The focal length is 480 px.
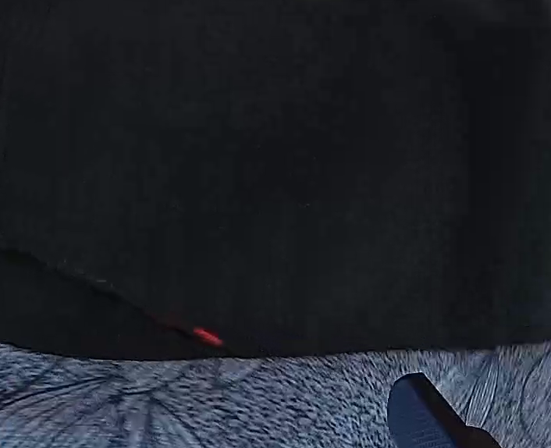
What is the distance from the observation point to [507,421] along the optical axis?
0.599ft

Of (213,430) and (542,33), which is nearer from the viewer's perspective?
(213,430)

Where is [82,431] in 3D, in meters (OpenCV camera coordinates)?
(-0.059, 0.066, 0.134)

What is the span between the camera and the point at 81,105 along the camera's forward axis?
0.15 m

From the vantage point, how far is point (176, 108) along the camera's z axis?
0.16 meters

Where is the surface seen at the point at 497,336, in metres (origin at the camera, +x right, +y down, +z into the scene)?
(0.095, 0.045, 0.185)

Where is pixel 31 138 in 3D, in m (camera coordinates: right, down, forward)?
(-0.080, -0.029, 0.143)

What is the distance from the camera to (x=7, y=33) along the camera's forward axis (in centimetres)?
14.8

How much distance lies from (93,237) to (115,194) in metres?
0.02

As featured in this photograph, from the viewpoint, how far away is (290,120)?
0.577 feet

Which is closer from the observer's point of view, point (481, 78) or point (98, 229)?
point (98, 229)

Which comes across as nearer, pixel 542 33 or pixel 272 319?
pixel 272 319

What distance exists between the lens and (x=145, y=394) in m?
0.14

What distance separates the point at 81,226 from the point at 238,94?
0.07 m

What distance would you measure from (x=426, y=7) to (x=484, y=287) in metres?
0.13

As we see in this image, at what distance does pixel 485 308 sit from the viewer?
184 mm

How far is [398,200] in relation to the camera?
0.594 feet

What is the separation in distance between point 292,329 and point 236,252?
1.30 inches

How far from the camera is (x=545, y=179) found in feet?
0.65

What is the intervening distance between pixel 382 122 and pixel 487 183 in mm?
53

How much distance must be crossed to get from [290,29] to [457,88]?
0.08 m
